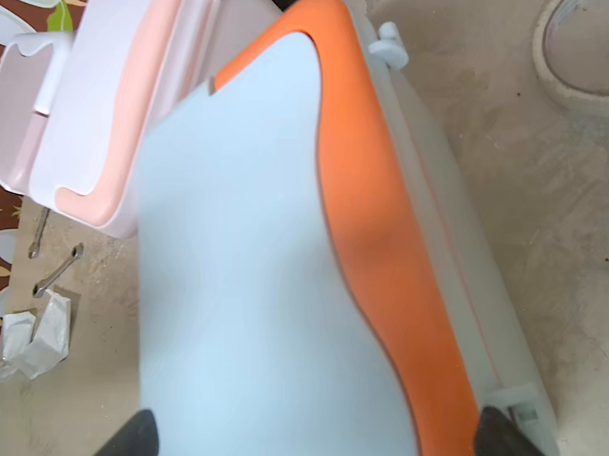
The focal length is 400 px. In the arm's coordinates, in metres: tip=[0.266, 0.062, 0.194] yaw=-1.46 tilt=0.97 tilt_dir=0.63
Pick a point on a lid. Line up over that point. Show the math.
Lid: pixel (133, 9)
Spot straight below the gripper: (384, 414)
Error right in the picture ≈ -0.179 m
Error up in the picture ≈ 0.237 m
Picture right, in the arm's axes = (cos(yaw), sin(yaw)) = (cos(-1.46), sin(-1.46)) = (0.111, -0.994)
Picture up, in the arm's axes = (-sin(yaw), cos(yaw)) = (0.994, 0.111)
Move = error right × picture right + error up × picture up = -0.179 × (0.111, -0.994) + 0.237 × (0.994, 0.111) = (0.216, 0.204) m
New position = tip + move = (0.266, 0.062) + (0.216, 0.204) = (0.482, 0.266) m
Length of the move = √(0.216² + 0.204²) = 0.297 m
Lined up before the move (within 0.02 m)? 0.297 ≥ 0.02, so no
